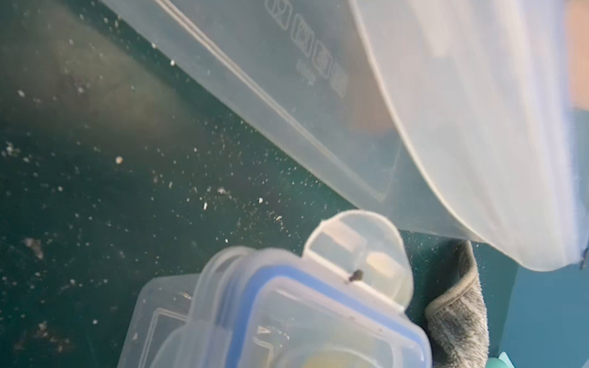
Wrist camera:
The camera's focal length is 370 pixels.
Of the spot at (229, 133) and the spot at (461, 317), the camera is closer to the spot at (229, 133).
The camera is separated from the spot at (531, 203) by 11.4 centimeters.
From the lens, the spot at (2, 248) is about 7.1 centimeters away.
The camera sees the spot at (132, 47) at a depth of 9.7 centimeters.
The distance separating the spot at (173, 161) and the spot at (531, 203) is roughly 9.8 centimeters.
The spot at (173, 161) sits 10.8 centimeters from the camera.
